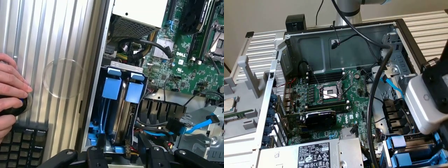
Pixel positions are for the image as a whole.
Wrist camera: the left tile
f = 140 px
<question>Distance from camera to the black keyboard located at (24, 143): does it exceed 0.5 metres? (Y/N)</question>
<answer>N.</answer>
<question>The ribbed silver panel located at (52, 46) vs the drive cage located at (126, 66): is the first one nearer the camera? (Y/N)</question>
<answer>N.</answer>
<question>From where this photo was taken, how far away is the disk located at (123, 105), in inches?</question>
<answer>7.5 inches.</answer>
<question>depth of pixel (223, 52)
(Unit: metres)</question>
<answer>0.360 metres.</answer>
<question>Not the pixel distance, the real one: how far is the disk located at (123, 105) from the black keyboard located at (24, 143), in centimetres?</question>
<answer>24.5 centimetres.</answer>
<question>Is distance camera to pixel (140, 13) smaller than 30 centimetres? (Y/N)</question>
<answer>Y.</answer>
